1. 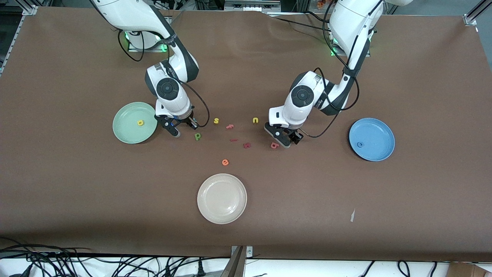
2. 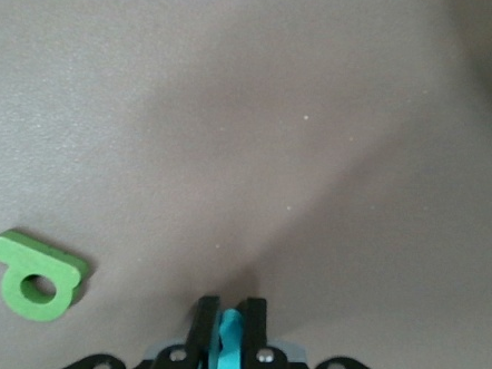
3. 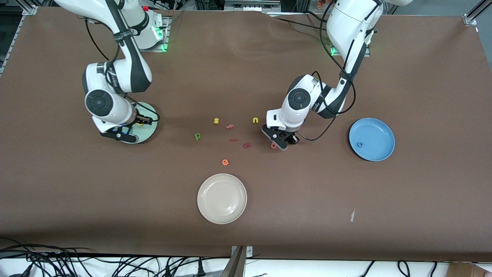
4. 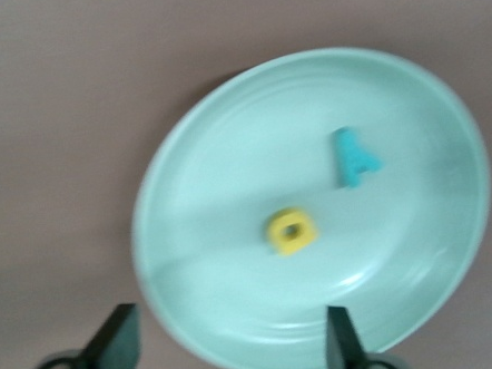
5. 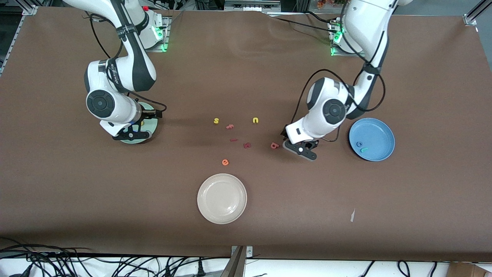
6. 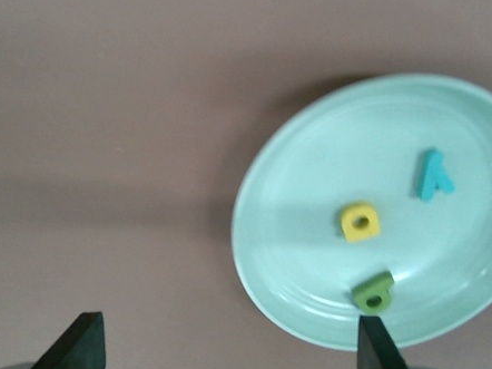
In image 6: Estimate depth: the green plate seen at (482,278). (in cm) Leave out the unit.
29.7

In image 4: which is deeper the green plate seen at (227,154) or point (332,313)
green plate seen at (227,154)

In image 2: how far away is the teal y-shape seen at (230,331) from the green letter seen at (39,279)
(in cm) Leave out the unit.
7.1

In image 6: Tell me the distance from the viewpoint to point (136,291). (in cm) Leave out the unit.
31.4

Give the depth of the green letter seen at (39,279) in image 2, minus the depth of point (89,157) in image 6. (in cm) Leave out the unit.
-11.0

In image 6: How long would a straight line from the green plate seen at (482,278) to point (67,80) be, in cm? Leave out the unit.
30.0

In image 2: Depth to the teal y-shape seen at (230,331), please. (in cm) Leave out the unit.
15.3

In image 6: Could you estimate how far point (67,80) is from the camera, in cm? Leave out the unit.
24.7

